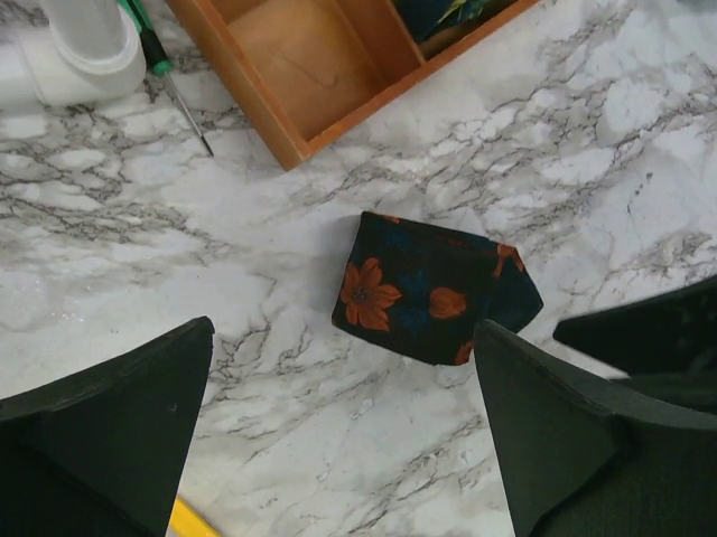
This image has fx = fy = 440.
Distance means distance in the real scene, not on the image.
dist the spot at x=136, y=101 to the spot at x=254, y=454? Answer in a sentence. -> Between the spot at x=136, y=101 and the spot at x=254, y=454, the distance is 21.9 centimeters.
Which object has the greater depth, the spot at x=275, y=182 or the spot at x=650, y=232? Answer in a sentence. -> When the spot at x=275, y=182 and the spot at x=650, y=232 are compared by camera distance, the farther is the spot at x=650, y=232.
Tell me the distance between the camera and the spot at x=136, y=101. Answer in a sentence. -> The z-distance from the camera to the spot at x=136, y=101 is 23.7 centimeters.
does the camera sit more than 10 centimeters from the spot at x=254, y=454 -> yes
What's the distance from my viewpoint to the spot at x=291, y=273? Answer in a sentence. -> The depth of the spot at x=291, y=273 is 27.4 centimeters.
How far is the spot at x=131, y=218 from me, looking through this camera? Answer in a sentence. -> In camera coordinates, the spot at x=131, y=218 has a depth of 24.1 centimeters.
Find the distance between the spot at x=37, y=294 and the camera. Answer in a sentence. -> The depth of the spot at x=37, y=294 is 22.8 centimeters.
